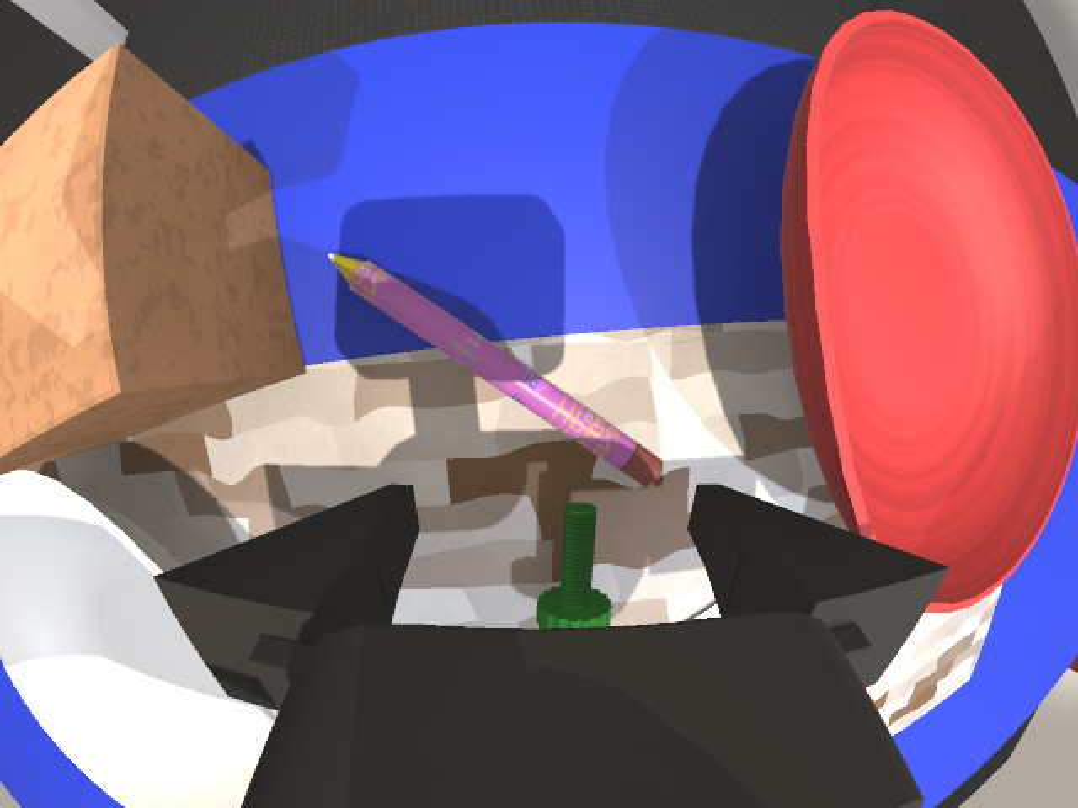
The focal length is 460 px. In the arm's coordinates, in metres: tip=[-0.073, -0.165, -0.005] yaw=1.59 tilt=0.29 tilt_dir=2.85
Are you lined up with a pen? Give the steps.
Pen: pixel (499, 369)
Spot straight below the gripper: (549, 494)
Gap right in the image ≈ -0.012 m
Gap up in the image ≈ 0.031 m
Image right, in the arm's axes = (cos(yaw), sin(yaw)) = (cos(1.59), sin(1.59)) = (-0.019, 1.000)
Image up, in the arm's axes = (-sin(yaw), cos(yaw)) = (-1.000, -0.019)
Move = gap right × image right + gap up × image up = -0.012 × (-0.019, 1.000) + 0.031 × (-1.000, -0.019) = (-0.031, -0.013) m
New position = tip + move = (-0.073, -0.165) + (-0.031, -0.013) = (-0.104, -0.178) m
Length of the move = √((-0.031)² + (-0.013)²) = 0.034 m
Lined up (within 0.02 m)? 0.034 ≥ 0.02, so no
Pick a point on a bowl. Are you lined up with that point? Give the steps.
Bowl: pixel (930, 302)
Spot straight below the gripper: (549, 494)
Gap right in the image ≈ 0.140 m
Gap up in the image ≈ 0.060 m
Image right, in the arm's axes = (cos(yaw), sin(yaw)) = (cos(1.59), sin(1.59)) = (-0.019, 1.000)
Image up, in the arm's axes = (-sin(yaw), cos(yaw)) = (-1.000, -0.019)
Move = gap right × image right + gap up × image up = 0.140 × (-0.019, 1.000) + 0.060 × (-1.000, -0.019) = (-0.063, 0.139) m
New position = tip + move = (-0.073, -0.165) + (-0.063, 0.139) = (-0.136, -0.026) m
Length of the move = √((-0.063)² + 0.139²) = 0.153 m
Lined up (within 0.02 m)? 0.153 ≥ 0.02, so no
